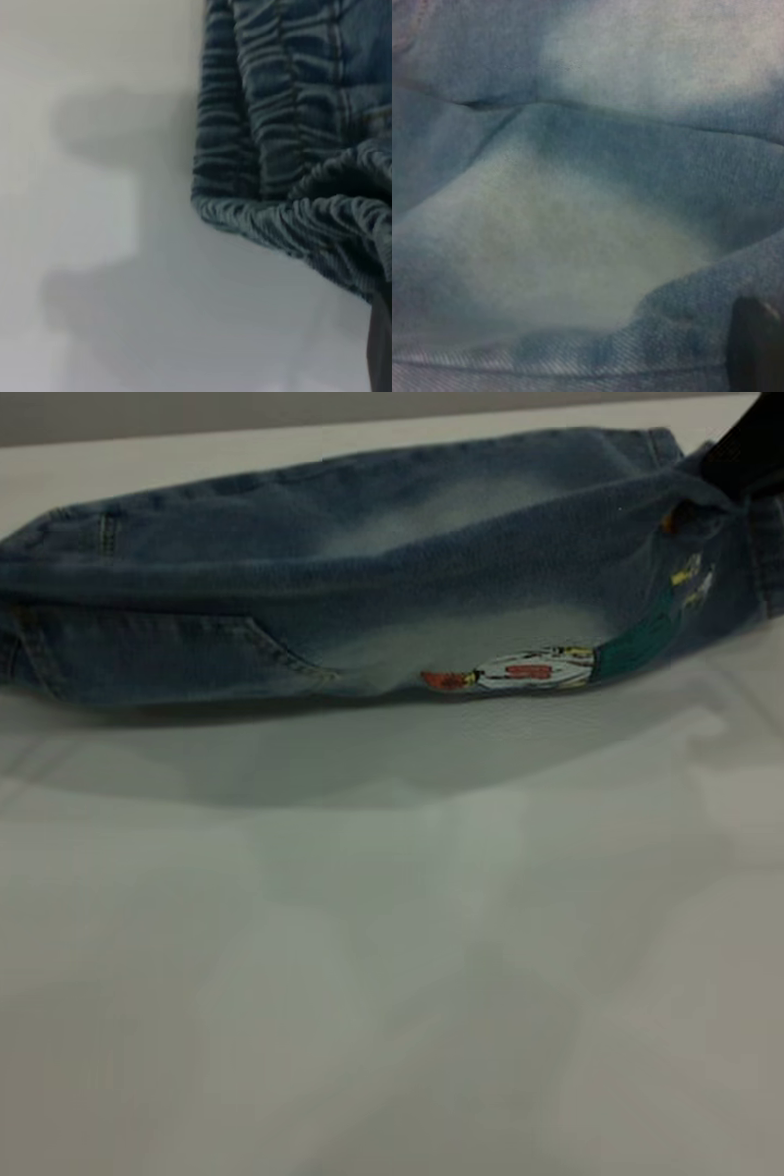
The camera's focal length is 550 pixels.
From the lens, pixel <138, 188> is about 235 millimetres away.
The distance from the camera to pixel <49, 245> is 232 millimetres.
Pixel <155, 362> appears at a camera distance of 233 millimetres.
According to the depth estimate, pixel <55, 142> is 232 millimetres from the camera.
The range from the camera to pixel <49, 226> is 232 millimetres.
